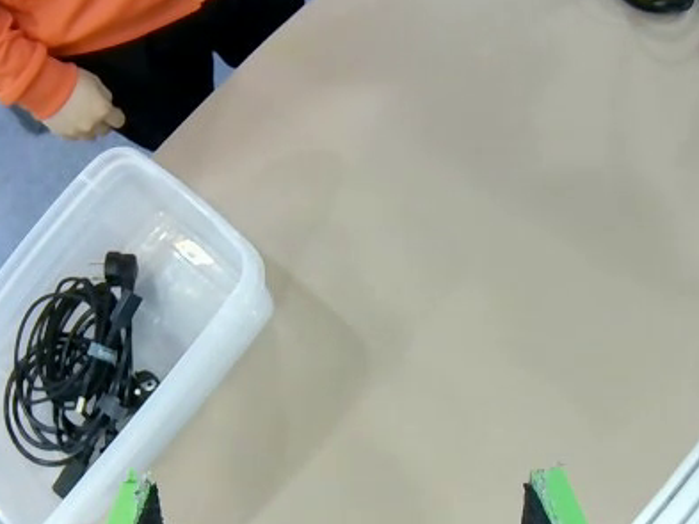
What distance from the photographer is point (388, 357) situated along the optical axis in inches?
22.06

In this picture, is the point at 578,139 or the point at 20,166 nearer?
the point at 578,139

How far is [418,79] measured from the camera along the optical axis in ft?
2.118

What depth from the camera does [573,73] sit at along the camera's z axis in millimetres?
614

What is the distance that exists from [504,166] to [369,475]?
0.310 m

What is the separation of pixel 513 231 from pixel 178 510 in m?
0.402

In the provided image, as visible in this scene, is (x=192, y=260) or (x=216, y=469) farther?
(x=192, y=260)

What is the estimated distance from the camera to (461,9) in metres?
0.665

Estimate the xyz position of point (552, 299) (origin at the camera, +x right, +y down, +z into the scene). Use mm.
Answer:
(178, 31, 547)

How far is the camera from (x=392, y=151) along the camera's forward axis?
0.625 m

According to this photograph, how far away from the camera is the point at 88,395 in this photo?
51.5cm

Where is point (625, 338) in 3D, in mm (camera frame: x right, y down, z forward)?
(240, 63, 524)

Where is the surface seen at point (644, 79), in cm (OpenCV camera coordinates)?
(30.0, -19.2, 59.7)

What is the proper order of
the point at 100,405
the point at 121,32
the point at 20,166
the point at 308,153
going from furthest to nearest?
the point at 20,166, the point at 121,32, the point at 308,153, the point at 100,405

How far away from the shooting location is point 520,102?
2.016 ft

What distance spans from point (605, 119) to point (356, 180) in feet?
0.830

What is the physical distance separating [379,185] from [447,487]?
0.286 m

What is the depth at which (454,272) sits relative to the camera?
0.573m

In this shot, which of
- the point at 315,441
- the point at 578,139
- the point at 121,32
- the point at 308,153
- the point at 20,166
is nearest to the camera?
the point at 315,441

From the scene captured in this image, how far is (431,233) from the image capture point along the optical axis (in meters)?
0.590

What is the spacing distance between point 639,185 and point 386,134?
250mm

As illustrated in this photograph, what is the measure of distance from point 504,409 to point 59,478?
0.417 meters

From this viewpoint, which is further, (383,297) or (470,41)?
(470,41)
